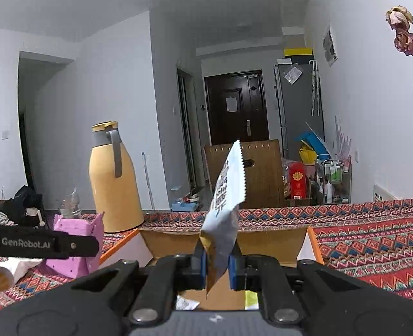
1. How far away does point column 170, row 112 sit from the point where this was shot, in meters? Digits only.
3.20
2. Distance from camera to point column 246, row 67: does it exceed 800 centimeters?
Nope.
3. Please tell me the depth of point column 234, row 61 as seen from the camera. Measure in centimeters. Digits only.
452
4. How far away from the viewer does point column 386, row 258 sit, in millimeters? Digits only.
314
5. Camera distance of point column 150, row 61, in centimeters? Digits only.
270
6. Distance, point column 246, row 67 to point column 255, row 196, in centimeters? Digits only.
399
